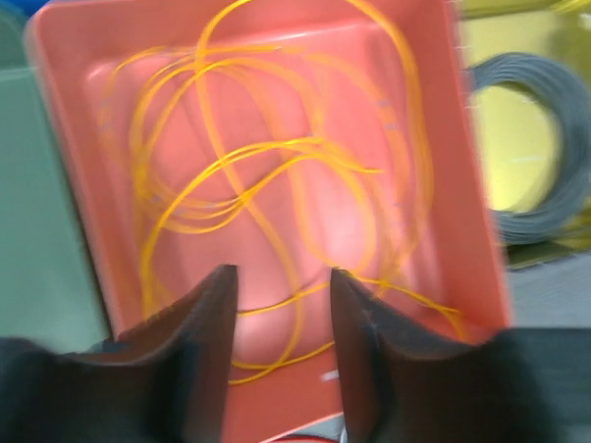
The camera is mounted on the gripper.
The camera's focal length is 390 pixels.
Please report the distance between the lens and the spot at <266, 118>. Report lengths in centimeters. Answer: 22.2 centimeters.
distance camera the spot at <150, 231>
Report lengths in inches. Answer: 8.3 inches.
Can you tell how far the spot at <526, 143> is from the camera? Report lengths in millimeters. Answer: 258 millimeters.
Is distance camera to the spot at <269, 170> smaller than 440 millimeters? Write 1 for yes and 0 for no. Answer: 1
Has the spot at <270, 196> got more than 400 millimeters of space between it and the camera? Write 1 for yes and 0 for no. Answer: 0
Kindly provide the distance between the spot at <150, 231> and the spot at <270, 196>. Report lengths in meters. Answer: 0.070 meters.
